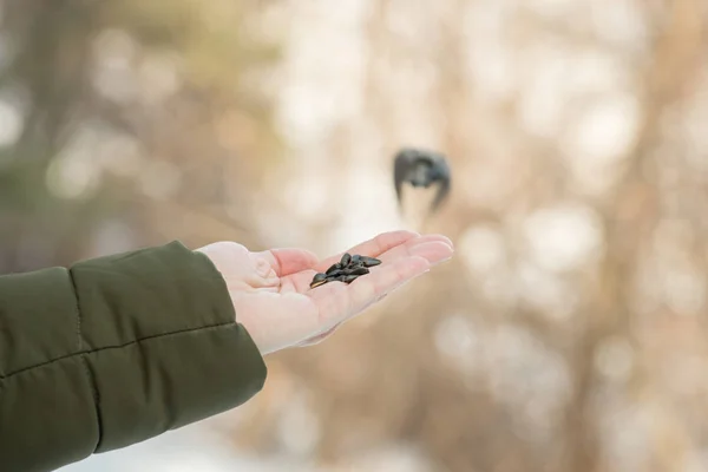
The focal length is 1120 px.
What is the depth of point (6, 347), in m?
0.695
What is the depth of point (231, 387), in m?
0.748
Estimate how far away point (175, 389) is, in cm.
72.7
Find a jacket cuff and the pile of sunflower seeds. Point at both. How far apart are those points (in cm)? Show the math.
Jacket cuff: pixel (161, 343), depth ≈ 73.1 cm
Pile of sunflower seeds: pixel (346, 269), depth ≈ 92.0 cm
Difference across the image ≈ 12.7 cm
Depth difference = 92.0 - 73.1 = 18.9 cm
Straight-line distance = √(difference across the image² + depth difference²) = √(12.7² + 18.9²) = 22.8 cm
